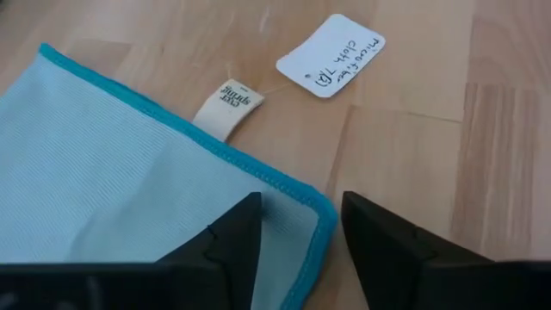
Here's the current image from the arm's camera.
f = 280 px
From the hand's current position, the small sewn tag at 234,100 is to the left.
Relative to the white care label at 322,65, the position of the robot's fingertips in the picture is lower.
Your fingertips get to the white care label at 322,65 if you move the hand 1.1 cm to the right, 5.2 cm up and 4.2 cm forward.
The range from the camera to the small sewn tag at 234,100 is 13.3 cm.
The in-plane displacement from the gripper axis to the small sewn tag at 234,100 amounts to 3.1 cm to the left and 3.6 cm up.
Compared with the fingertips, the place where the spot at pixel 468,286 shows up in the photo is lower.
